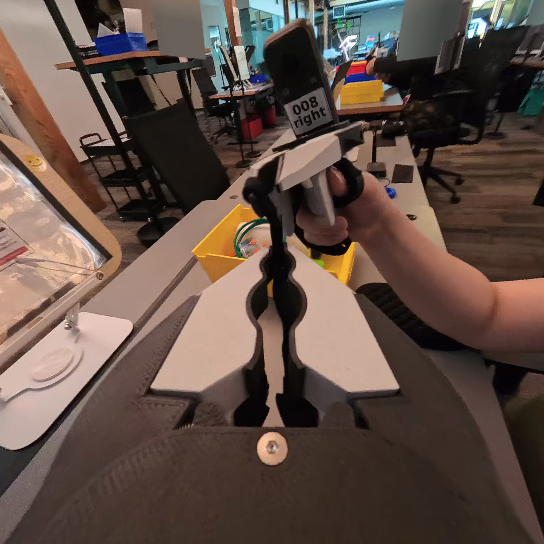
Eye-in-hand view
The range from the camera to the surface at <400, 482> is 5 cm.
Seen from the camera, the surface at <265, 98> lies at a depth of 480 cm.
The extra depth of the surface at <82, 26> over the surface at <202, 171> is 308 cm.
From the lens, the surface at <518, 485> is about 26 cm away.
